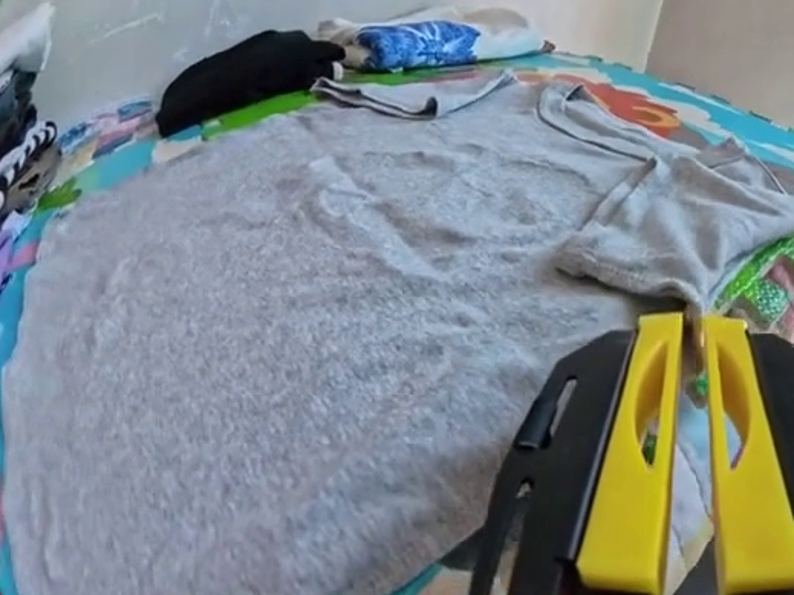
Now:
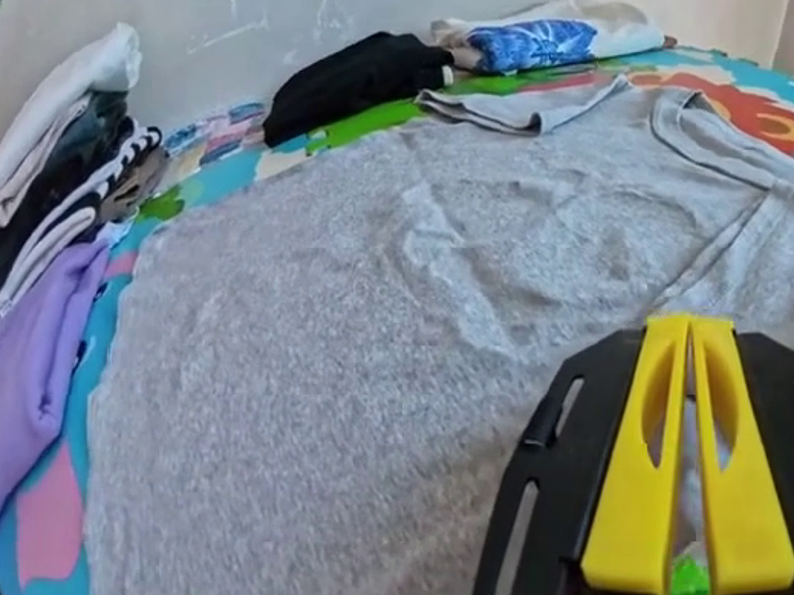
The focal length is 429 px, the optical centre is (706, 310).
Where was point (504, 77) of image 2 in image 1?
[391, 73]
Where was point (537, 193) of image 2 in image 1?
[441, 161]
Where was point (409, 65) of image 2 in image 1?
[302, 57]
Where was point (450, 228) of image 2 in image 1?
[360, 189]
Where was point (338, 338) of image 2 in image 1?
[259, 280]
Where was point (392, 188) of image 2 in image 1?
[297, 161]
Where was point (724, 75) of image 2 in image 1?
[600, 76]
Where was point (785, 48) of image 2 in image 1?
[655, 55]
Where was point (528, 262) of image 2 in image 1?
[441, 211]
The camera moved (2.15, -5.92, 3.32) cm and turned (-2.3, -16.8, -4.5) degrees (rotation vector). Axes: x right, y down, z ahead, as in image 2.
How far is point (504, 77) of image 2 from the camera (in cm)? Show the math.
Match in image 1: (391, 73)
Lens distortion: too large to triangulate
Depth ~ 59.5 cm
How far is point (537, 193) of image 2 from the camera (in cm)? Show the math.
Match in image 1: (441, 161)
Lens distortion: too large to triangulate
Depth ~ 32.5 cm
